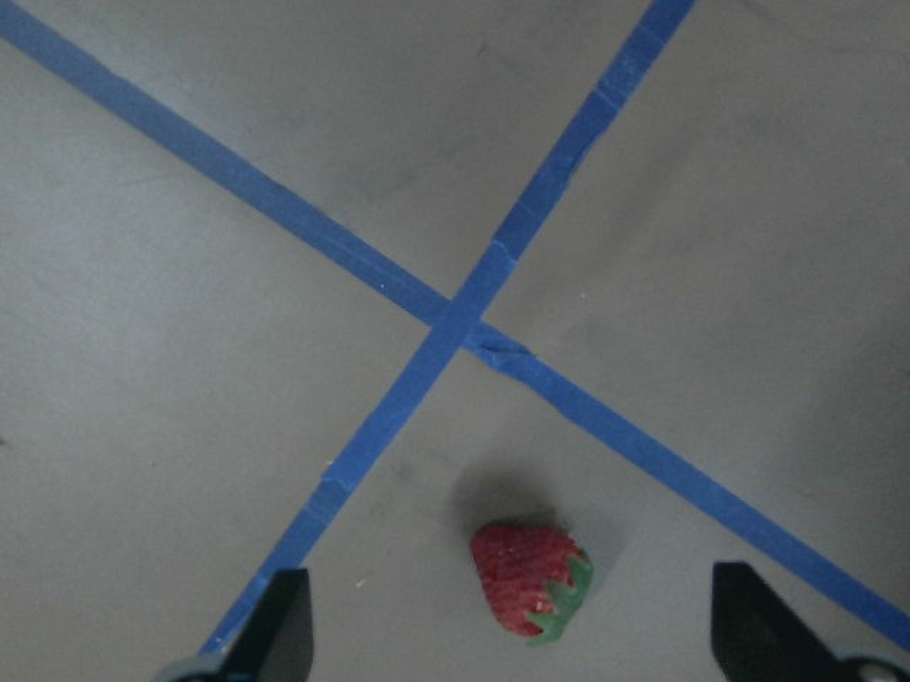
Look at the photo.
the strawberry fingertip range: 26 mm
